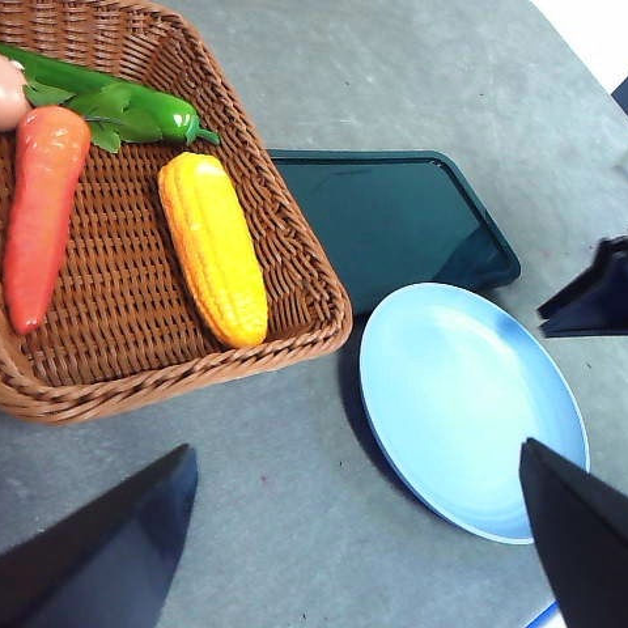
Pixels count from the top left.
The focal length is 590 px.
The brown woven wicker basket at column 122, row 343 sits 0.248 metres from the gripper's fingertips.
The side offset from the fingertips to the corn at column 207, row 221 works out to 0.091 metres left.
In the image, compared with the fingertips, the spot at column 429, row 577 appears lower.
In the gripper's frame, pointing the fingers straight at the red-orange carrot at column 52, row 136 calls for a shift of 0.173 metres left and 0.047 metres up.
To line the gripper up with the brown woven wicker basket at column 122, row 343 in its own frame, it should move 0.134 metres left and 0.060 metres down.
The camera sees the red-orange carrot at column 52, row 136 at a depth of 0.334 metres.
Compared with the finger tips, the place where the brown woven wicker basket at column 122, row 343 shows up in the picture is higher.
